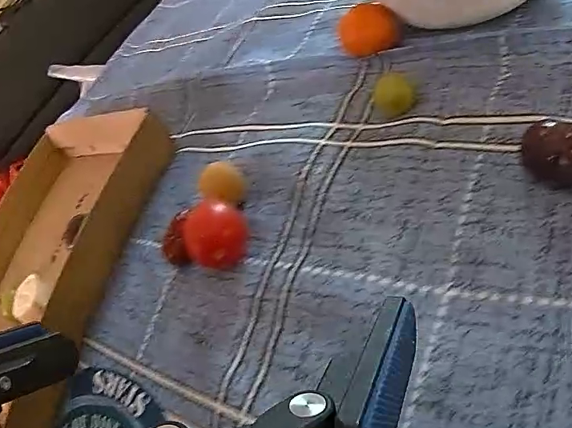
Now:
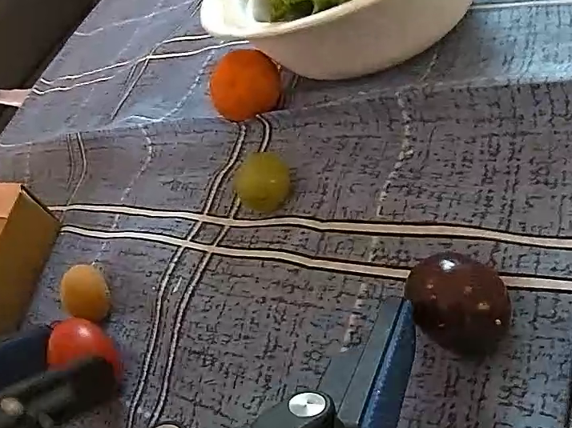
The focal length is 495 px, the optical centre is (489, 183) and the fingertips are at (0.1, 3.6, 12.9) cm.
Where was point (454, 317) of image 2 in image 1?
[556, 155]
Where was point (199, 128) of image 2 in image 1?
[323, 64]
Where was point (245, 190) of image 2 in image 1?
[384, 97]
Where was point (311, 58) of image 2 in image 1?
[425, 11]
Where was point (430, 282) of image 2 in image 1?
[541, 132]
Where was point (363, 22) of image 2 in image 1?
out of view
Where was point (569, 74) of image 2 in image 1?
out of view
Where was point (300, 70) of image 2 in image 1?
[414, 20]
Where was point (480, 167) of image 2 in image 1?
[561, 83]
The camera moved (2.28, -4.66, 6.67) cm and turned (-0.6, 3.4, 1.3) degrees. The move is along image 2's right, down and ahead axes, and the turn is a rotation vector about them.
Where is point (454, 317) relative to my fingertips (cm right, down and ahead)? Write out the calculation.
Match in image 1: (556, 155)
Lens distortion: small
With the camera's turn undone = (556, 155) rotated by (0.6, -3.4, -1.3) degrees = (526, 149)
Shift in y = 149 − 317 = -168 px
Pixels from centre = 149 − 183 = -34 px
Depth = (focal length × move down − pixels from centre × move ahead) ÷ shift = (495 × (-4.66) − (-34) × 6.67) ÷ (-168) = (-2306.7 − (-226.78)) ÷ (-168) = -2079.92 ÷ (-168) = 12.4 cm
Right of the camera = (x − centre x) × depth ÷ focal length = (454 − 489) × 12.4 ÷ 495 = -0.9 cm
Down from the camera = (y − centre y) × depth ÷ focal length = (317 − 183) × 12.4 ÷ 495 = 3.4 cm
Offset = (right, down, depth) − fingertips = (-0.9, 3.4, 12.4) − (0.1, 3.6, 12.9) = (-1.0, -0.2, -0.5) cm
Between the fingers? yes
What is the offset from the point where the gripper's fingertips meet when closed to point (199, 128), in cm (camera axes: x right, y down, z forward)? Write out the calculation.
Match in image 1: (323, 64)
Lens distortion: too large to triangulate
Depth ≈ 21.4 cm
Right of the camera ≈ -14.4 cm
Down from the camera ≈ -2.8 cm
Offset = (right, down, depth) − fingertips = (-14.4, -2.8, 21.4) − (0.1, 3.6, 12.9) = (-14.5, -6.4, 8.5) cm
Between the fingers? no
